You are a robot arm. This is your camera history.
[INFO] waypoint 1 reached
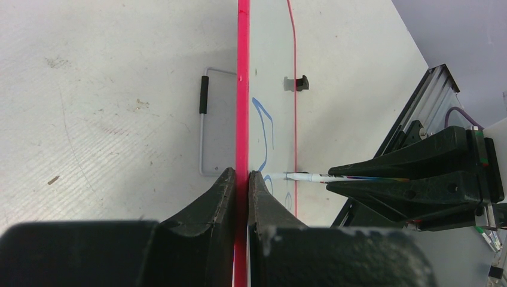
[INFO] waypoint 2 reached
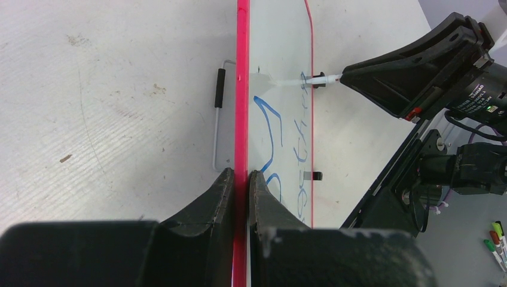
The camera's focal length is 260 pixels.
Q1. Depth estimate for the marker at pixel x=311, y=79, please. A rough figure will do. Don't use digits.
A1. thirty-six centimetres

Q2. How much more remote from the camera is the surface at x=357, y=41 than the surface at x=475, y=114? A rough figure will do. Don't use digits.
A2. twenty-one centimetres

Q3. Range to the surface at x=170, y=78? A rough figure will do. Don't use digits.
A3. thirty-two centimetres

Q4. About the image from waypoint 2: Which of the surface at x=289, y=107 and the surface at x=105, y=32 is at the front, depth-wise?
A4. the surface at x=289, y=107

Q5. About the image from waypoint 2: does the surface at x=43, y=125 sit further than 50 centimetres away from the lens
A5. no

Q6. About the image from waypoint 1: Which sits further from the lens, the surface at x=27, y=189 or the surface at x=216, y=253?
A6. the surface at x=27, y=189

